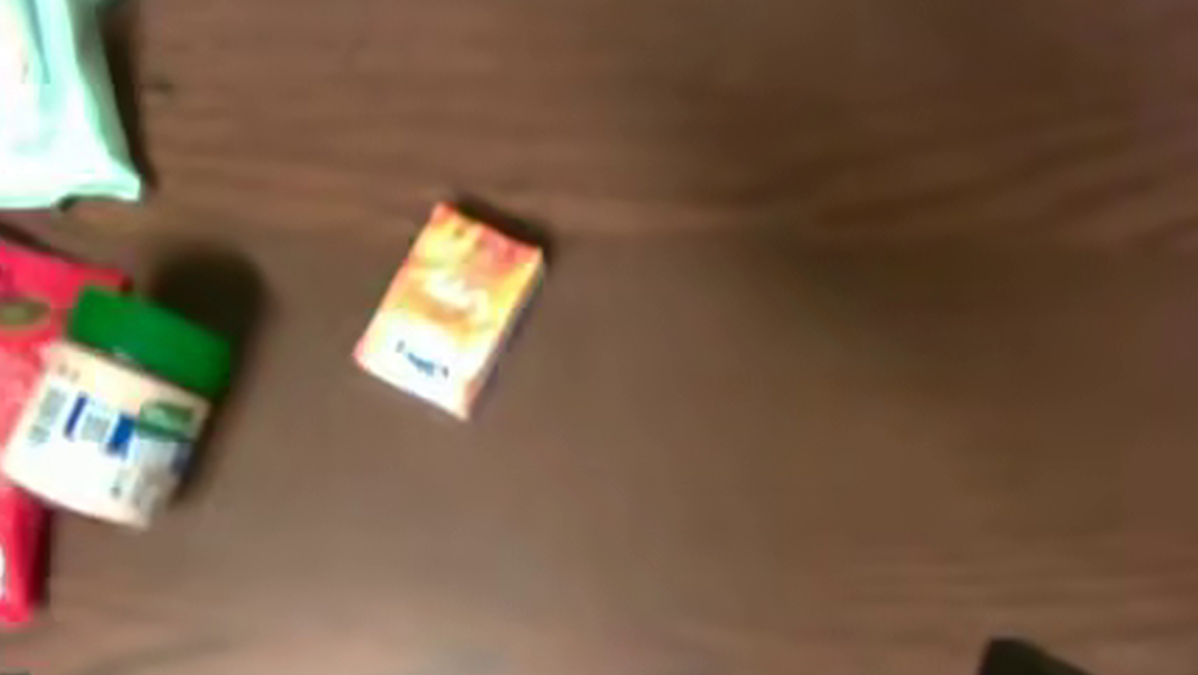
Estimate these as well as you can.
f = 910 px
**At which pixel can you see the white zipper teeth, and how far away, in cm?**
I'd need a view that shows the white zipper teeth, and this one doesn't.

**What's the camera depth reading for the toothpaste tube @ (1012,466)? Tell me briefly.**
I can't answer that: there isn't a toothpaste tube in the photo.

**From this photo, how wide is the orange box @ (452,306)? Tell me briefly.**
Roughly 5.5 cm.

